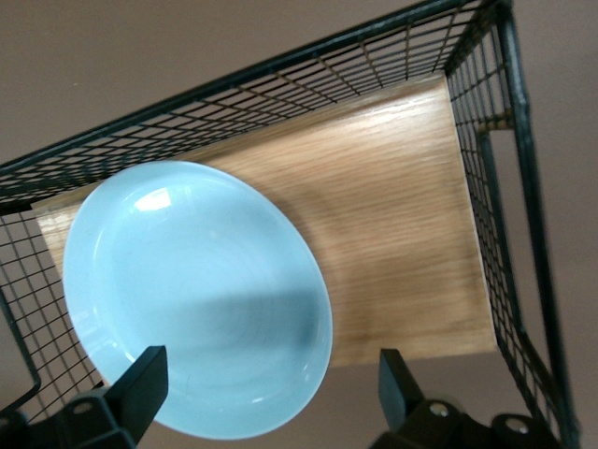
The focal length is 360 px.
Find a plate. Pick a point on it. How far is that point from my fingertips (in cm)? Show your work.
Where the fingertips would meet: pixel (277, 357), depth ≈ 16.4 cm
Plate: pixel (183, 261), depth ≈ 22.5 cm
Ahead = object depth - fingertip depth = 22.5 - 16.4 = 6.1 cm
Right of the fingertips ≈ -6.2 cm
Down from the fingertips ≈ -3.8 cm
Straight-line distance = sqrt(ahead^2 + right^2 + down^2) = sqrt(6.1^2 + (-6.2)^2 + (-3.8)^2) = 9.5 cm
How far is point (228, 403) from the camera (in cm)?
22.8
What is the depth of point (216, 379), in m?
0.235
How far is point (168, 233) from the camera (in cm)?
22.0
